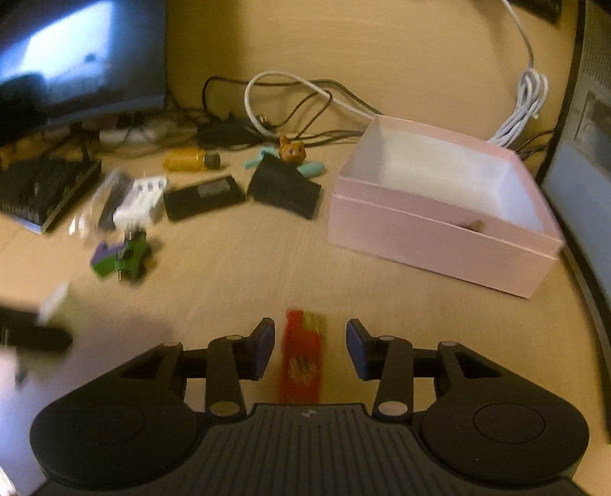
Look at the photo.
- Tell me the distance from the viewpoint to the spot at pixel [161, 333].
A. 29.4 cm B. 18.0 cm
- B
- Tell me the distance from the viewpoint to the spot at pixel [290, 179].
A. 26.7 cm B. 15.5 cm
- A
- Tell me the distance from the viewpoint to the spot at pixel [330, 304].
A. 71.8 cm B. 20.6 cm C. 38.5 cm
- B
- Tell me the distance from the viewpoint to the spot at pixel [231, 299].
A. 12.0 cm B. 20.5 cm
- B
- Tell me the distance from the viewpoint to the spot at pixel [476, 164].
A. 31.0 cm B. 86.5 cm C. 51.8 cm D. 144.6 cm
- A
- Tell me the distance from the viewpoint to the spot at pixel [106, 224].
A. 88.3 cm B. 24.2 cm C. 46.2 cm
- B
